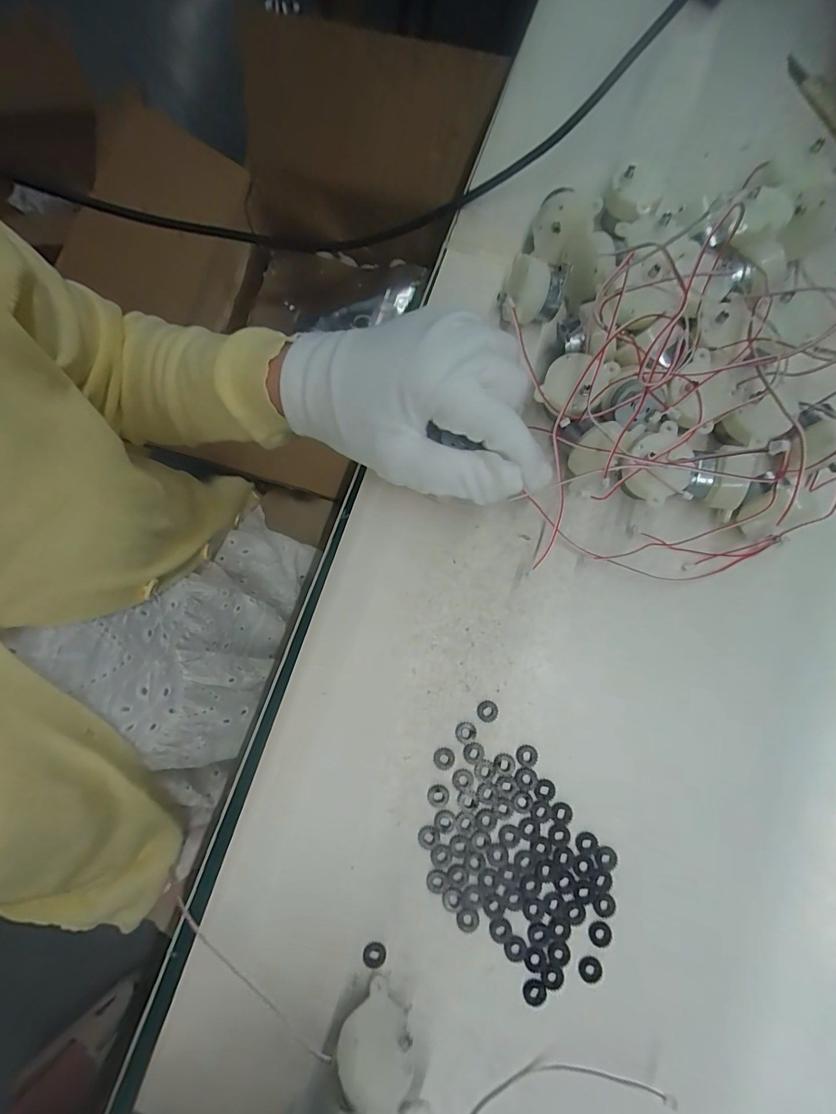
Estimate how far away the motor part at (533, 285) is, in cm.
25.3
